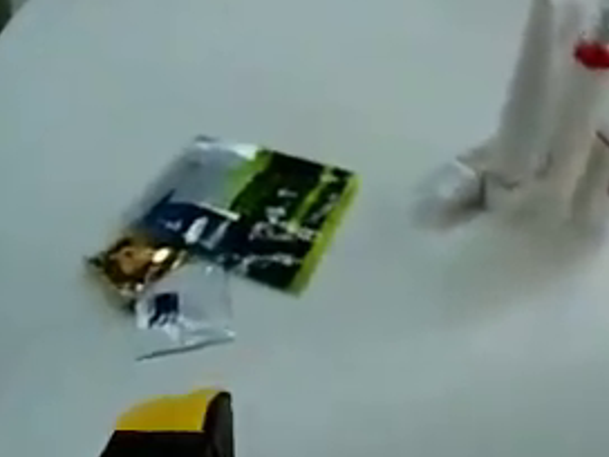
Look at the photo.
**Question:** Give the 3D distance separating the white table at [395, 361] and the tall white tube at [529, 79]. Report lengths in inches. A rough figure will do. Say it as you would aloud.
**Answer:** seven inches

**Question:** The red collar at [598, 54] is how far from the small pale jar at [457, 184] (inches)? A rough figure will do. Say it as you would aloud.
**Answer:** five inches

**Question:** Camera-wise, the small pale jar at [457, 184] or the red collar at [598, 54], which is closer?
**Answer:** the red collar

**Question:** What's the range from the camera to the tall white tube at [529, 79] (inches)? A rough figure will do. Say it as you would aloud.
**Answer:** ten inches

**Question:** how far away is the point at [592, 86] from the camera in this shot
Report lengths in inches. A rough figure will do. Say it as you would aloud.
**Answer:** ten inches

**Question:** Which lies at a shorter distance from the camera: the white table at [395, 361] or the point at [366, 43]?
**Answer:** the white table at [395, 361]

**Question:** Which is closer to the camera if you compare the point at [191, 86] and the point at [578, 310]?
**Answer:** the point at [578, 310]

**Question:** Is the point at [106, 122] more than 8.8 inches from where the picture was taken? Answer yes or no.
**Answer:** yes

